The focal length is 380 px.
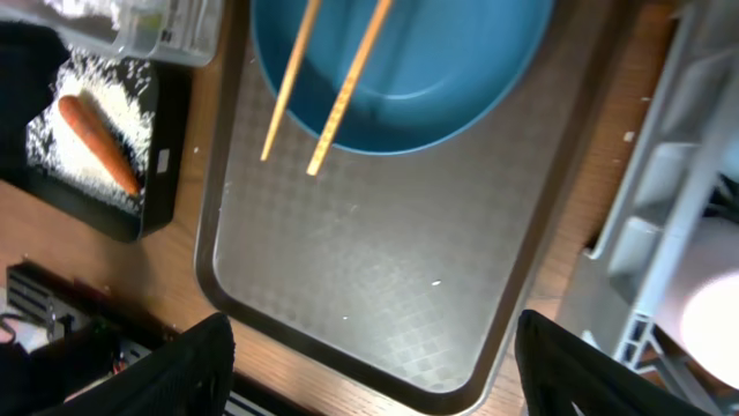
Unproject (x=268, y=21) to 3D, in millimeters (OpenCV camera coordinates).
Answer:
(-74, -139, 281)

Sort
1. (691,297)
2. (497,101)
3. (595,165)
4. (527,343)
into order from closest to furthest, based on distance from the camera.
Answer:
(527,343), (691,297), (497,101), (595,165)

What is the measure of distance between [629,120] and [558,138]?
4.3 cm

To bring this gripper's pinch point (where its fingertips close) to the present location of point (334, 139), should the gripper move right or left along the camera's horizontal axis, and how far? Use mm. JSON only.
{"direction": "left", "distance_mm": 22}

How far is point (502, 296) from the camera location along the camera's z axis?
0.285m

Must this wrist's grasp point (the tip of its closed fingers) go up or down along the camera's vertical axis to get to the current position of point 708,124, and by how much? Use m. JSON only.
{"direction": "up", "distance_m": 0.070}

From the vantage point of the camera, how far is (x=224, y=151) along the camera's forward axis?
357 mm

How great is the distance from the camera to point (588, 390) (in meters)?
0.066

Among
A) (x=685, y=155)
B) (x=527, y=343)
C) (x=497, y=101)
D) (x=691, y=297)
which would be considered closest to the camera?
(x=527, y=343)

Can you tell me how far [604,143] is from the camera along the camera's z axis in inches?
9.78

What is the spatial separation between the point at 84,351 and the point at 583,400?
1.633 feet

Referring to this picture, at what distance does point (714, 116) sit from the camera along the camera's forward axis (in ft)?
0.512

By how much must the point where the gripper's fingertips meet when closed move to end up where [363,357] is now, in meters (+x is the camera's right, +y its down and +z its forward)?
(-0.002, 0.103, 0.245)

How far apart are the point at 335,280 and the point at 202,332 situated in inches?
10.25

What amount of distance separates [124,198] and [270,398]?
0.898ft

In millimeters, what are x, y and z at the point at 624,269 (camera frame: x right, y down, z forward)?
(140, 35, 202)

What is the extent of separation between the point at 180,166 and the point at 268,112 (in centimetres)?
12.4

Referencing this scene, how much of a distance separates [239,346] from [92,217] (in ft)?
0.696

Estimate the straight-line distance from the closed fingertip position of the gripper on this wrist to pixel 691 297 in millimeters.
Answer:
155

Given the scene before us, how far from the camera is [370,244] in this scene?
1.051ft

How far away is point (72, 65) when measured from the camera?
420 millimetres

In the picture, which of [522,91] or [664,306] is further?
[522,91]

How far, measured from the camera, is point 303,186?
0.335 metres

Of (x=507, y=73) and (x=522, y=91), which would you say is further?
(x=522, y=91)

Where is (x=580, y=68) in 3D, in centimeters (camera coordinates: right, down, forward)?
(14.2, -9.1, 24.7)

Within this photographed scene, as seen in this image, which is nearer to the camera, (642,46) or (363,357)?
(642,46)

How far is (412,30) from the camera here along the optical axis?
0.922ft
